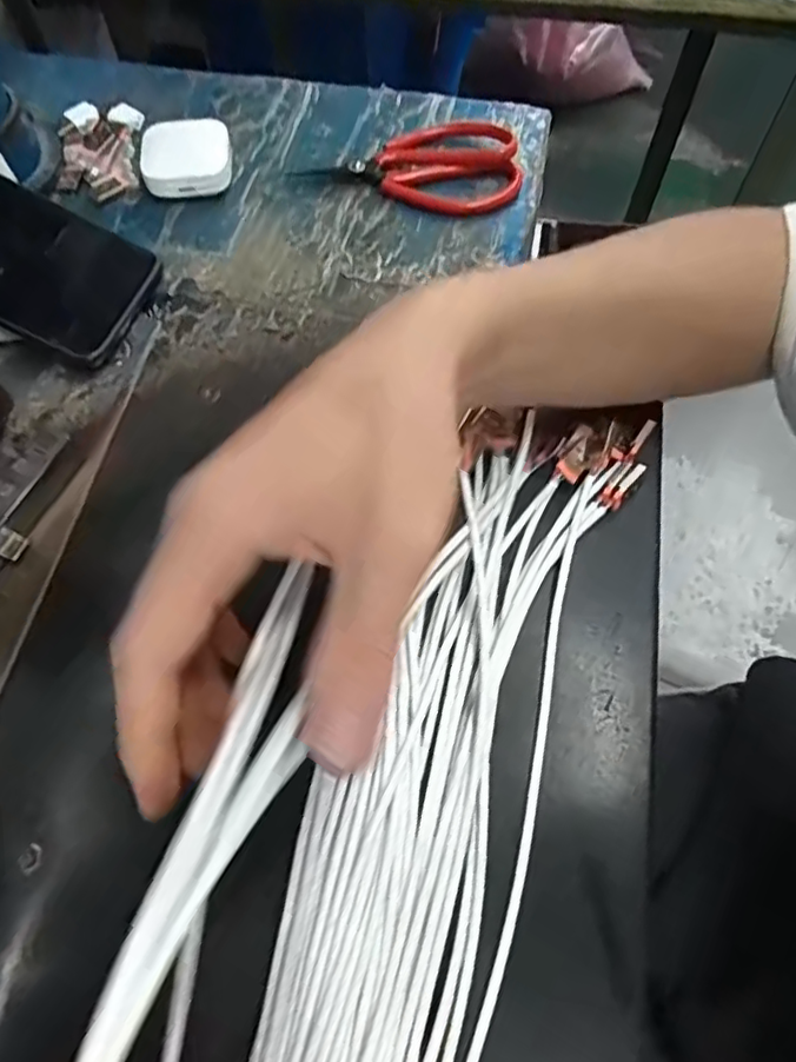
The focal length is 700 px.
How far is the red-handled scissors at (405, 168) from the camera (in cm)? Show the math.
Edges: (290, 175), (522, 174)
True span across the line of sight ≈ 13.5 cm
Apparent span = √((522 - 290)² + (175 - 174)²) = 232 px
Depth = focal length × true span / apparent span = 700 × 13.5 / 232 = 40.7 cm
